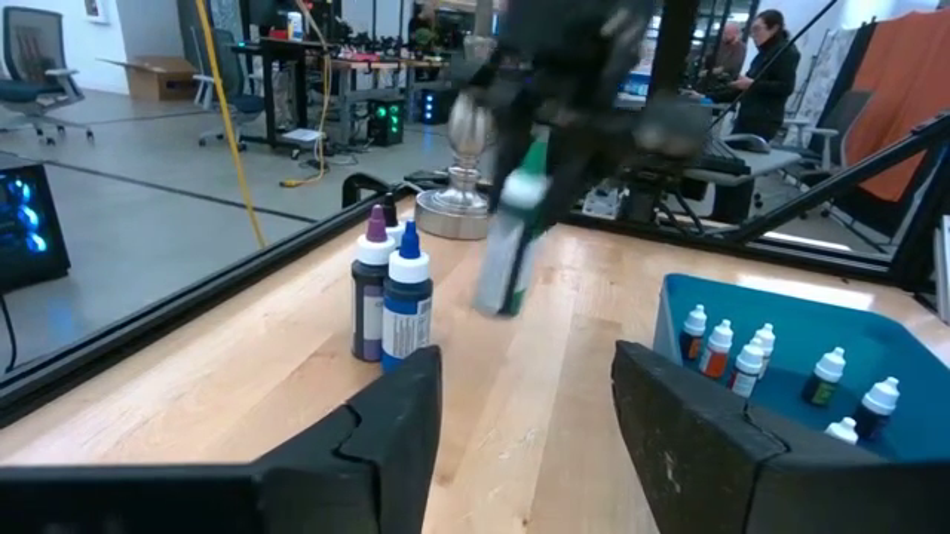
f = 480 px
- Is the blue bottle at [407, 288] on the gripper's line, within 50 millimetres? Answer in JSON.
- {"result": false}
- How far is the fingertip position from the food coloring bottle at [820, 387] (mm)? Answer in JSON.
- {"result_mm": 374}
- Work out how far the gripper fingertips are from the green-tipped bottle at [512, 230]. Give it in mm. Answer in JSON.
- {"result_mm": 188}
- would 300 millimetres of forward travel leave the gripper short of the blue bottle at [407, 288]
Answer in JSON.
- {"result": false}
